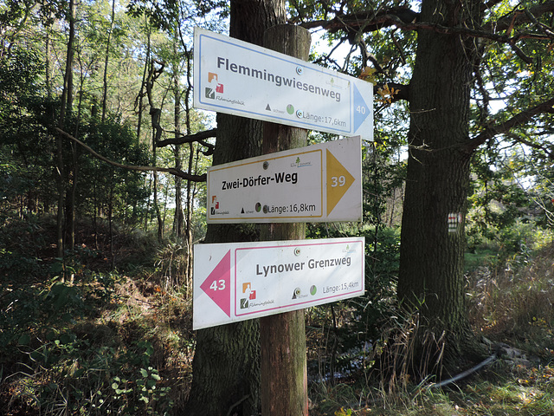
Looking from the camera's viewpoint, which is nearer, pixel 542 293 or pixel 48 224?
pixel 542 293

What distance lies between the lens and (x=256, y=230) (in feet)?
10.0

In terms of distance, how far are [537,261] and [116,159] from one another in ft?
33.1

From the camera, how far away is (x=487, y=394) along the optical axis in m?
2.93

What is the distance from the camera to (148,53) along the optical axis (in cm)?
919

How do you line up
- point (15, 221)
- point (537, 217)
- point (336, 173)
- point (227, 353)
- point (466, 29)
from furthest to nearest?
1. point (537, 217)
2. point (15, 221)
3. point (227, 353)
4. point (466, 29)
5. point (336, 173)

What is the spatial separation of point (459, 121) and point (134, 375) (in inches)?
185

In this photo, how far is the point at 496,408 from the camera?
265cm

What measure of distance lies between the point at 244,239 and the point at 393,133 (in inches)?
114

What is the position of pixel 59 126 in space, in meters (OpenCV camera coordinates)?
(-4.70, -1.76, 6.90)

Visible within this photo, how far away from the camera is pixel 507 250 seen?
26.9 feet

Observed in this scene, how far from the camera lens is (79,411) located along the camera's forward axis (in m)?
2.88

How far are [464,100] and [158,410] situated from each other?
4882mm

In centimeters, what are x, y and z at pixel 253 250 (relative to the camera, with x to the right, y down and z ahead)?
(-9, 17, 125)

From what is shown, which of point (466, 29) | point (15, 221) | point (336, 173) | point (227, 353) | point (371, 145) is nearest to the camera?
point (336, 173)

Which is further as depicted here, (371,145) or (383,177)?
(383,177)

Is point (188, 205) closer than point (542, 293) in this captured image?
No

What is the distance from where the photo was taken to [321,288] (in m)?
1.40

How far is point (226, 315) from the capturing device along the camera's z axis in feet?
3.83

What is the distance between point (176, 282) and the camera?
610 cm

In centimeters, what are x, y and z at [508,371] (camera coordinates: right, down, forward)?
(244, 172, 337)

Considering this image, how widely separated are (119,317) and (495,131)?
221 inches

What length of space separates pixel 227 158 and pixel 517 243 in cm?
856
